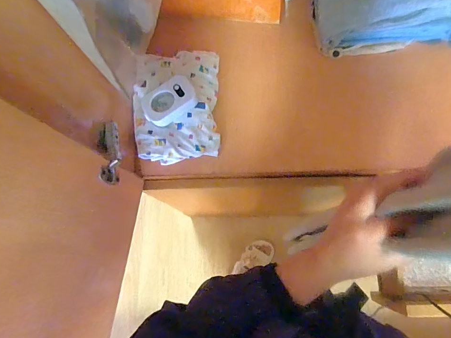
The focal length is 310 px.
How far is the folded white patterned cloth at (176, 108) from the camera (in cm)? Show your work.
Opposite edges: (178, 52), (178, 162)
Actual size ≈ 24.0 cm
Size in the image = 162 - 52 = 110 px
Depth = focal length · actual size / size in the image = 310 · 24.0 / 110 = 67.6 cm
